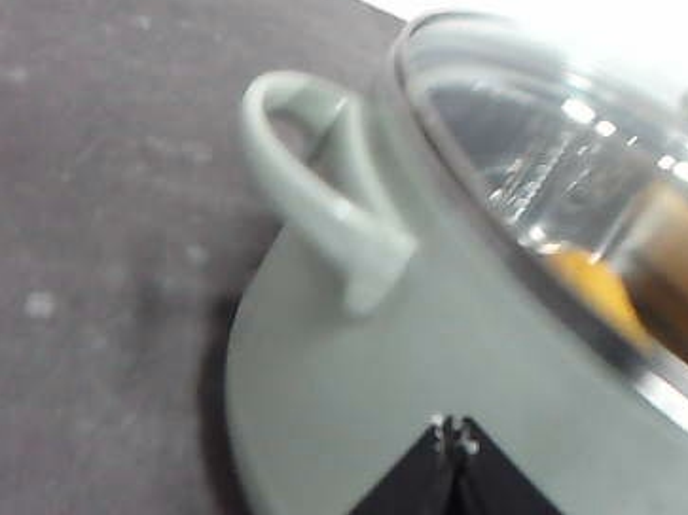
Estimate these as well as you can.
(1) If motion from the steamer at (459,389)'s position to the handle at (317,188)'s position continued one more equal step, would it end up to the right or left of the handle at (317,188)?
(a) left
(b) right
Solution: a
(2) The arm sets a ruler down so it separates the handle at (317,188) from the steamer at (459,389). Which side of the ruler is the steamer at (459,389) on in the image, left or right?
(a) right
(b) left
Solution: a
